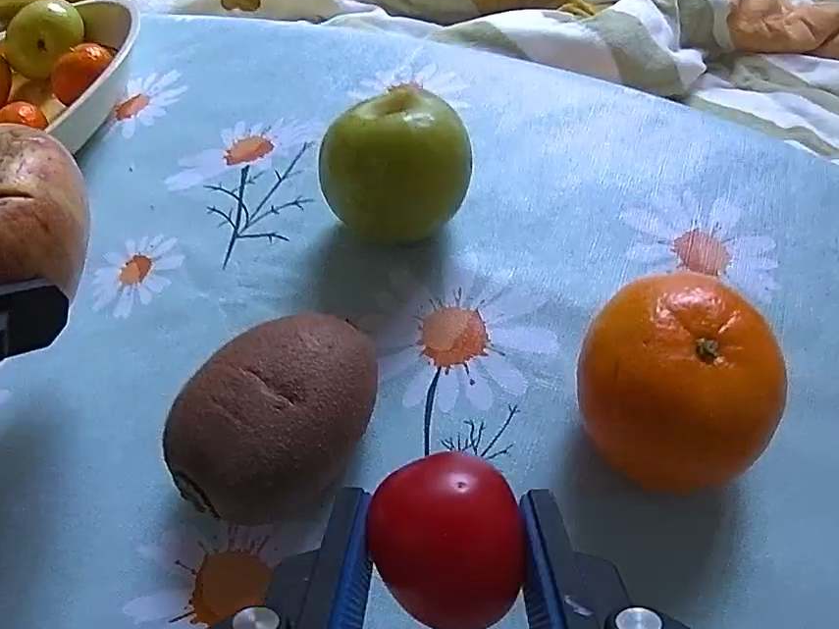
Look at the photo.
What's the range from the camera to the green apple located at (397, 154)? 174 millimeters
How far off is the small orange citrus located at (681, 384) from whoever took this picture? 132 millimeters
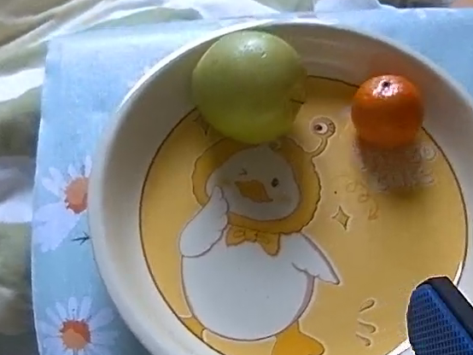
What's the range from the camera to the white plate? 277 millimeters
How far off is the green apple located at (252, 76) from whoever took this picture? 238 millimeters
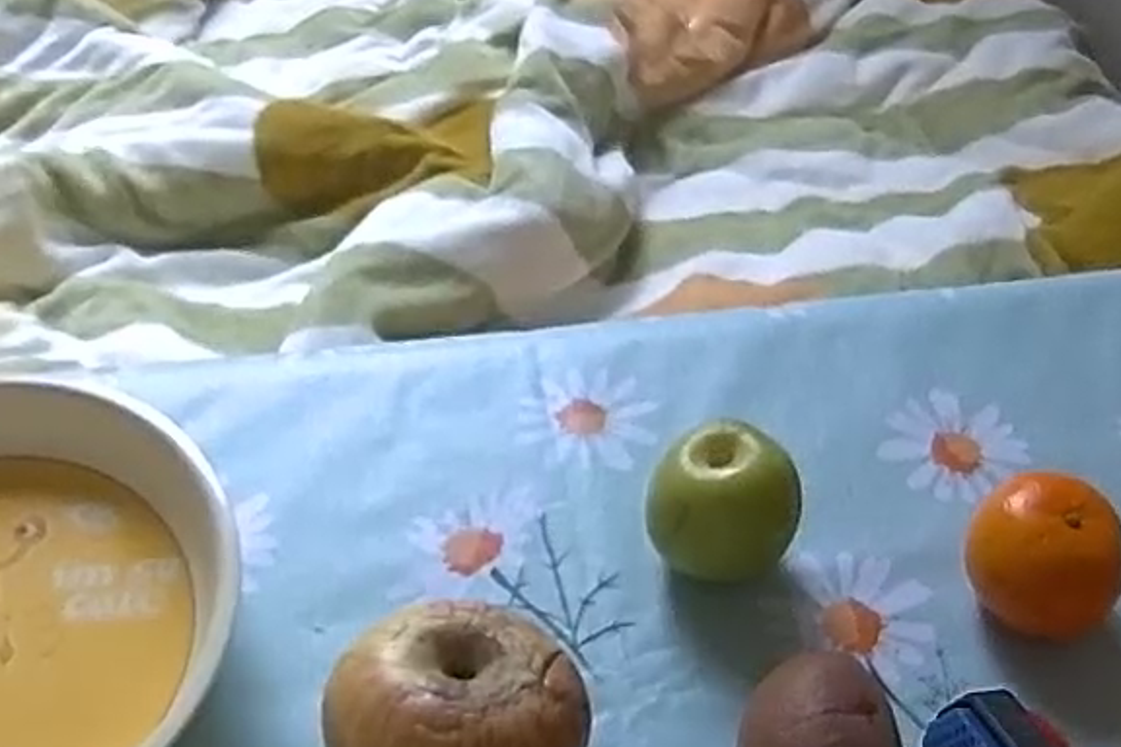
What's the range from the camera to the cream plate? 406 millimeters
How far off is the green apple located at (723, 504) from whoever took this picture? 367 millimeters
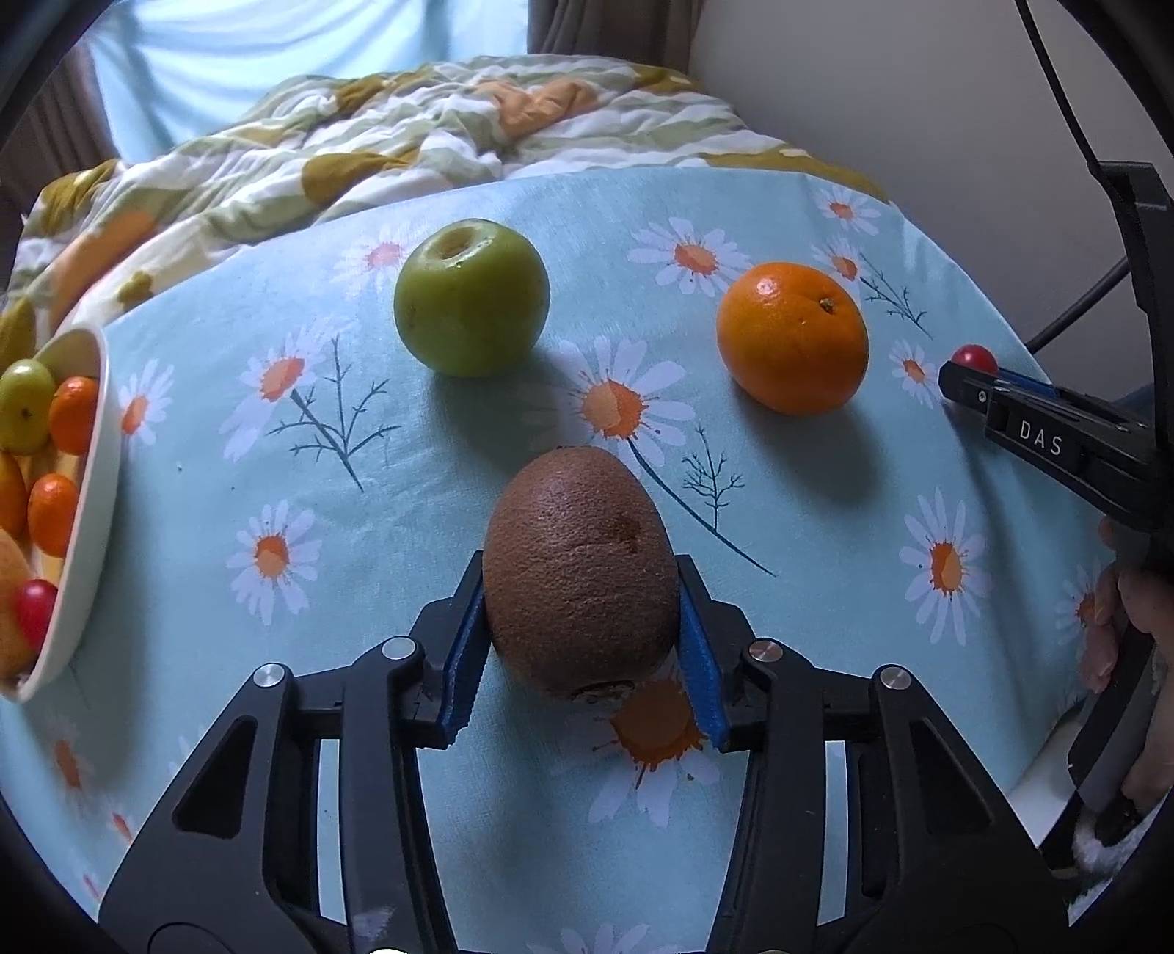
What's the range from the camera to the green apple located at (475, 286)? 121 millimeters
How far off is the orange located at (792, 336) from whoever took this picture? 129 millimeters
